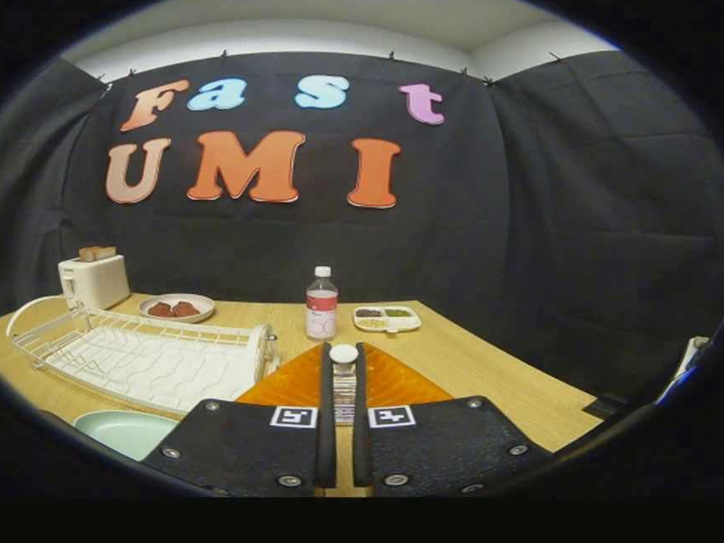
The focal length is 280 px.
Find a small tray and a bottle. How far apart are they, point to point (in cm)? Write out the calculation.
Small tray: at (397, 323), depth ≈ 62.3 cm
Bottle: at (322, 293), depth ≈ 51.4 cm
Offset across the image ≈ 20.1 cm
Depth offset = 62.3 − 51.4 = 10.9 cm
Straight-line distance = √(offset across the image² + depth offset²) = √(20.1² + 10.9²) = 22.9 cm
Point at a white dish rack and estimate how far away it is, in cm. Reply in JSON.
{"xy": [157, 363], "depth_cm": 35.7}
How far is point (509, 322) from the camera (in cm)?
83.3
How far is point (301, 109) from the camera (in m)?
0.786
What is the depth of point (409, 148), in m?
0.836
